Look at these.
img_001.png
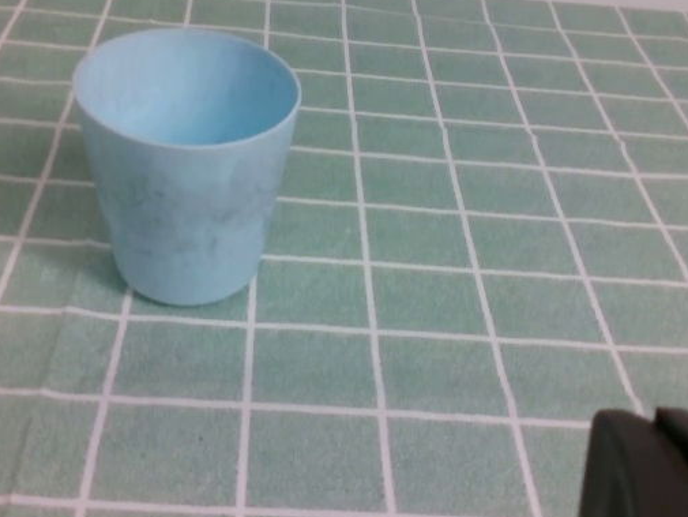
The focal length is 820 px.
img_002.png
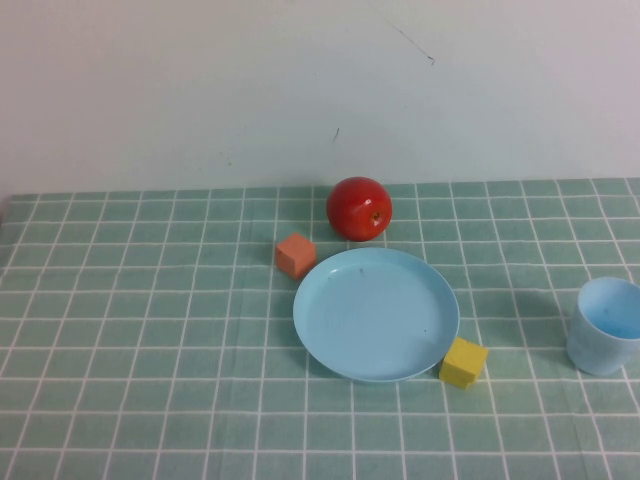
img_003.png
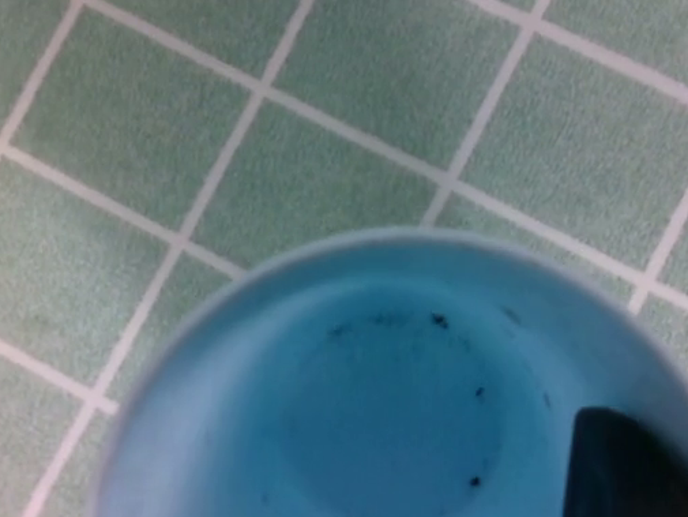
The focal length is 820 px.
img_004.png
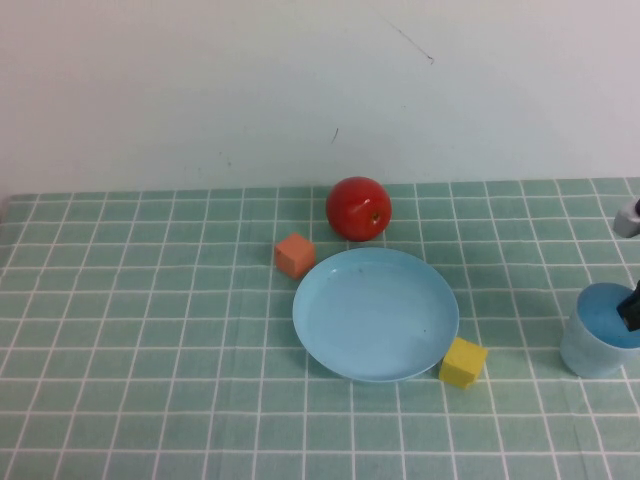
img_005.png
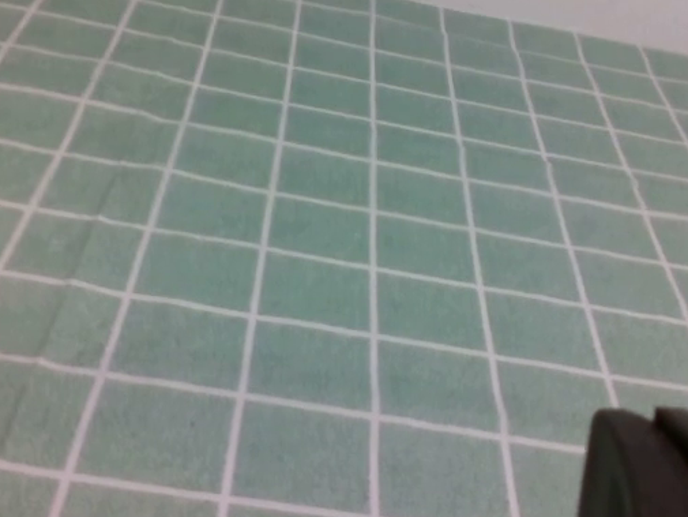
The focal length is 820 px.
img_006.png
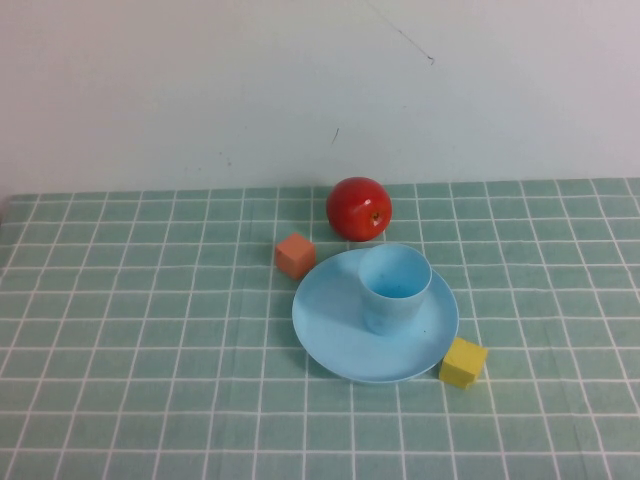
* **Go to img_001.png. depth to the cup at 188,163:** 10.5 inches
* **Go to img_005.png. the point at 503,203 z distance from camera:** 17.0 inches
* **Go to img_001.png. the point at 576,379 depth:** 13.2 inches
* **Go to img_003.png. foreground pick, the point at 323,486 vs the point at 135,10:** the point at 323,486
